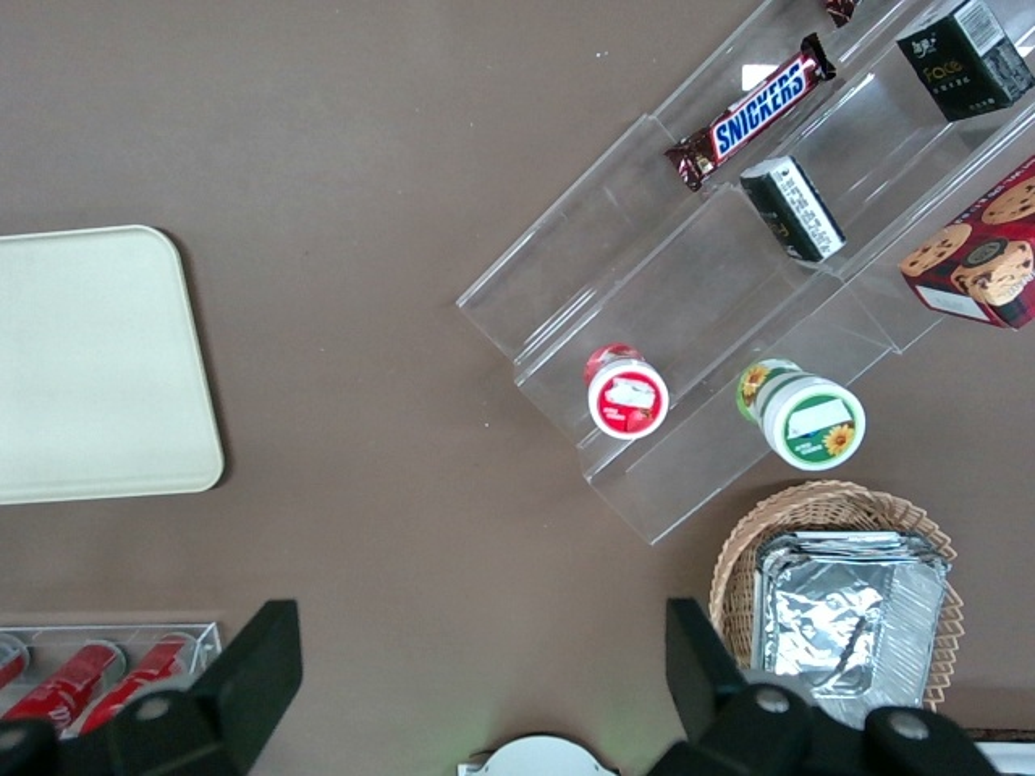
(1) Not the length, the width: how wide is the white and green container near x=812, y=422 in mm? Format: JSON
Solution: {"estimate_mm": 50}
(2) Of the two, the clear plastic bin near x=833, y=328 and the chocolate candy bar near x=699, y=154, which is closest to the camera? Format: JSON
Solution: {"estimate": "chocolate candy bar"}
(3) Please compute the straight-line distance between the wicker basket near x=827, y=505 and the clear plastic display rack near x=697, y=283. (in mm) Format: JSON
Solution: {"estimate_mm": 245}
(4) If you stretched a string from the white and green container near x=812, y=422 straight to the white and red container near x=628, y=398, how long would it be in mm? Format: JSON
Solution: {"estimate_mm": 106}
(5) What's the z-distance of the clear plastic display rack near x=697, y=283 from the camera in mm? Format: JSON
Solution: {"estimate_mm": 571}
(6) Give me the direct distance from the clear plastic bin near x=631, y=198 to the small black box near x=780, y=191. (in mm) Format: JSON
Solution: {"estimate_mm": 165}
